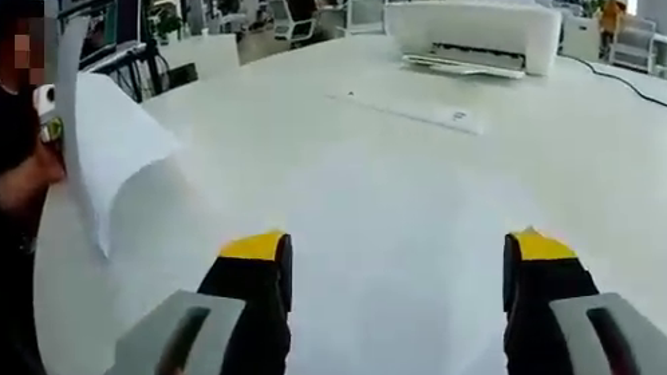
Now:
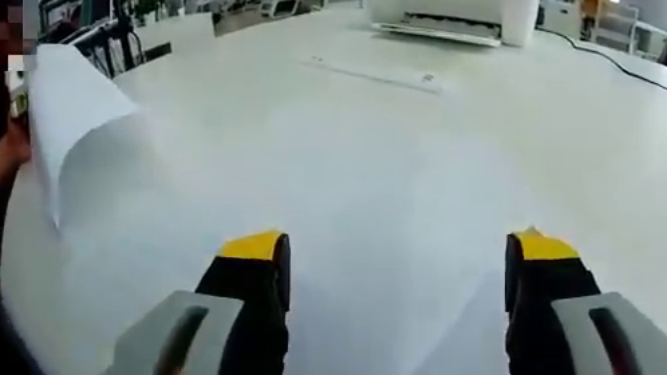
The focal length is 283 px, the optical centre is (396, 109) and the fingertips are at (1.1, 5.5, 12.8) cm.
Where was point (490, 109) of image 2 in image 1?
[517, 146]
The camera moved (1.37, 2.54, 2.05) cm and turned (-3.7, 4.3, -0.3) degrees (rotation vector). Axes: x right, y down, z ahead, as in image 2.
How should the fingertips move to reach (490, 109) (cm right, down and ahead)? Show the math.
In image 1: (517, 146)
Lens distortion: too large to triangulate
Estimated depth ≈ 30.0 cm
Right of the camera ≈ 10.4 cm
Down from the camera ≈ 0.0 cm
Offset = (right, down, depth) - fingertips = (10.4, 0.0, 30.0) - (1.1, 5.5, 12.8) = (9.3, -5.5, 17.2) cm
Between the fingers? no
